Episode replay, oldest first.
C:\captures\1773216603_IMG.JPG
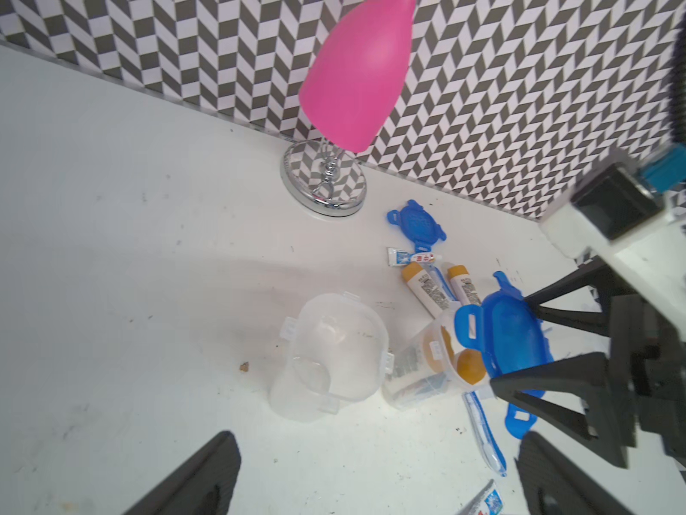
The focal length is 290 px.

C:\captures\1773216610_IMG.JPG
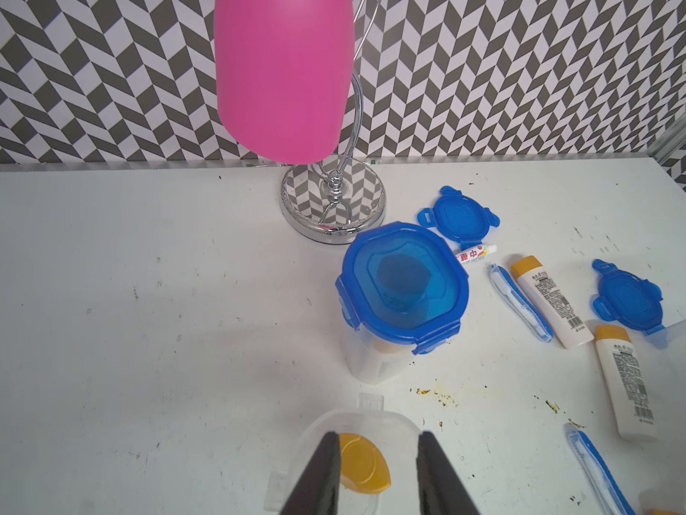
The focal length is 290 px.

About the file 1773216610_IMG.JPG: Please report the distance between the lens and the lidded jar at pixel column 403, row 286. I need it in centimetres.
19.1
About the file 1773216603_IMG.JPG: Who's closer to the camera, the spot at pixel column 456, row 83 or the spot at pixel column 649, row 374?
spot at pixel column 649, row 374
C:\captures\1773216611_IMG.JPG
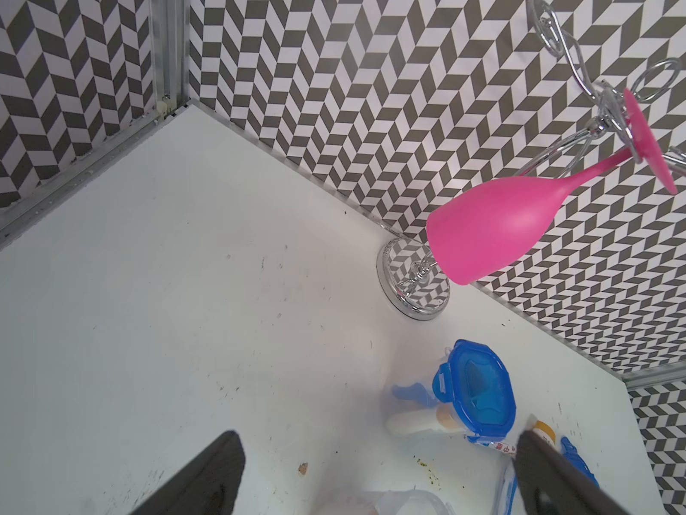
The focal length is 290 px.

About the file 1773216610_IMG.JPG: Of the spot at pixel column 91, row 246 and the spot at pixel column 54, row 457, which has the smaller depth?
spot at pixel column 54, row 457
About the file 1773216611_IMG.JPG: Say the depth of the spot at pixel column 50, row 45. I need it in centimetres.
30.3
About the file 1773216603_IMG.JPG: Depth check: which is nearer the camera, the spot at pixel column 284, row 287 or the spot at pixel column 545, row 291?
spot at pixel column 545, row 291
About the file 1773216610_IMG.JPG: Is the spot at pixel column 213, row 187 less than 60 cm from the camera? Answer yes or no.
Yes.
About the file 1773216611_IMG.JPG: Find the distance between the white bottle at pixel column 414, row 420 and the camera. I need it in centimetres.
30.1
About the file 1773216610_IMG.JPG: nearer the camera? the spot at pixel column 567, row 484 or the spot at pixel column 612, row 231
spot at pixel column 567, row 484
